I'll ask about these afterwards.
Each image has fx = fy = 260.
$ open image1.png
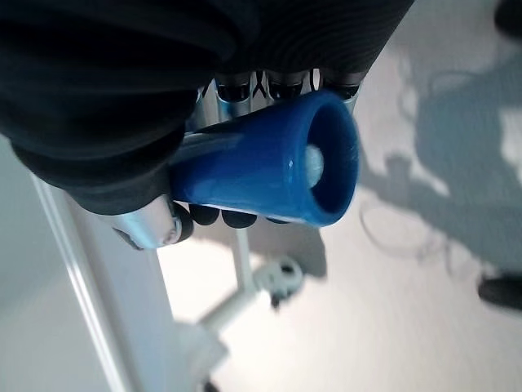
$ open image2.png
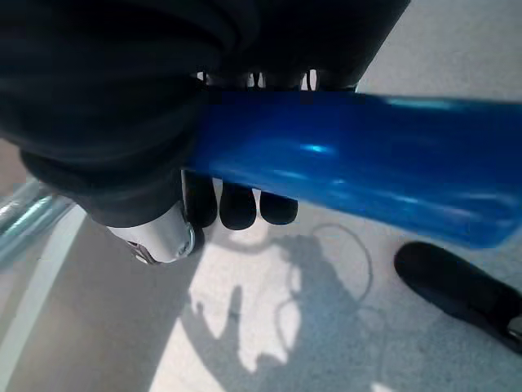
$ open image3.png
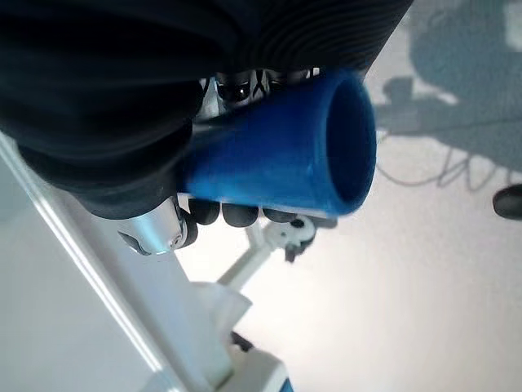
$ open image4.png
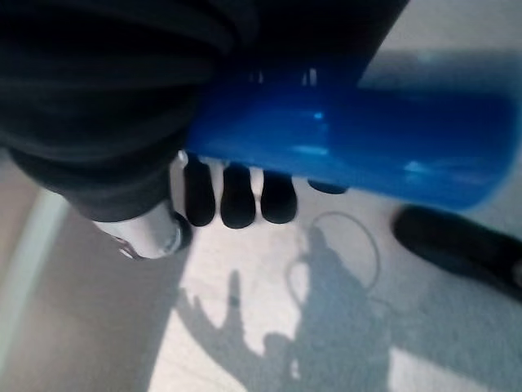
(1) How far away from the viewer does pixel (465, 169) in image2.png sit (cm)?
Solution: 6 cm
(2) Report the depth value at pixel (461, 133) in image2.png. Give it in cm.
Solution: 6 cm
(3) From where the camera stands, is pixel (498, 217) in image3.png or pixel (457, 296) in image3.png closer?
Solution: pixel (498, 217) in image3.png
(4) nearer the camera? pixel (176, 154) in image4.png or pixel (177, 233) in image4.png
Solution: pixel (176, 154) in image4.png
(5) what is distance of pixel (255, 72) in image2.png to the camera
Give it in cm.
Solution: 9 cm
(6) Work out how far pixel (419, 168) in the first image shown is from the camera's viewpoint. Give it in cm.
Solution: 43 cm
